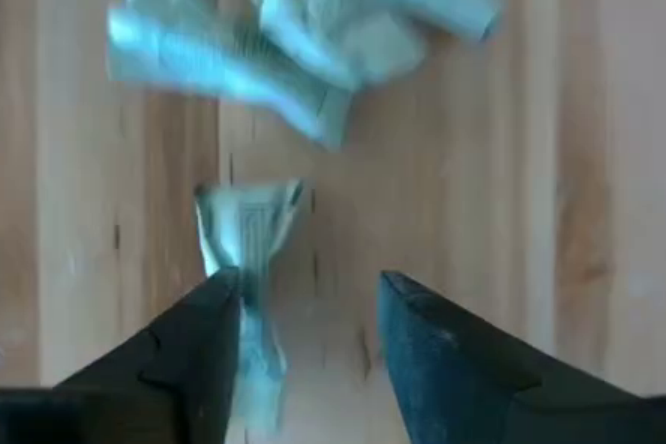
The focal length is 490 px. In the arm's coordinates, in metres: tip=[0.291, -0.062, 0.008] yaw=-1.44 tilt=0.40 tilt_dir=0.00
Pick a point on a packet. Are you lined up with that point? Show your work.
Packet: at (246, 213)
Spot straight below the gripper: (309, 290)
Error right in the image ≈ -0.016 m
Error up in the image ≈ 0.019 m
Image right, in the arm's axes = (cos(yaw), sin(yaw)) = (cos(-1.44), sin(-1.44)) = (0.130, -0.991)
Image up, in the arm's axes = (-sin(yaw), cos(yaw)) = (0.991, 0.130)
Move = error right × image right + error up × image up = -0.016 × (0.130, -0.991) + 0.019 × (0.991, 0.130) = (0.017, 0.018) m
Goal = tip + move = (0.291, -0.062) + (0.017, 0.018) = (0.308, -0.044) m
Length of the move = √(0.017² + 0.018²) = 0.025 m
Lined up (within 0.02 m)? 0.025 ≥ 0.02, so no
